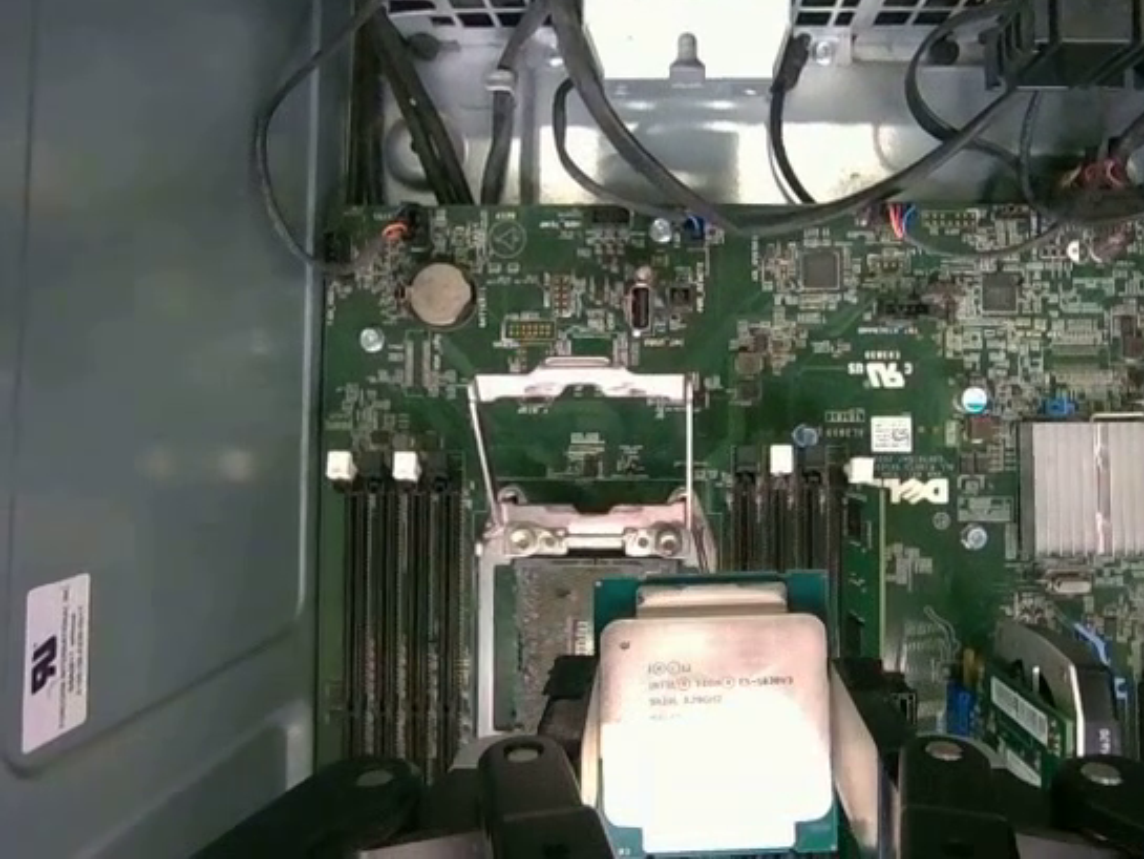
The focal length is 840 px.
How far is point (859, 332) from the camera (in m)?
0.269
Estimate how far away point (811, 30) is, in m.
0.281
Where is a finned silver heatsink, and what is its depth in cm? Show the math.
Pixel: (1098, 479)
Endpoints: (1099, 421), (1099, 557)
Size in the image = 557 - 421 = 136 px
Real size ≈ 4.2 cm
Depth = focal length · real size / size in the image = 840 · 4.2 / 136 = 25.9 cm
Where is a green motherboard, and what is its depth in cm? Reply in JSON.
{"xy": [884, 381], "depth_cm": 26.8}
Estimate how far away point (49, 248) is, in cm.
15.0
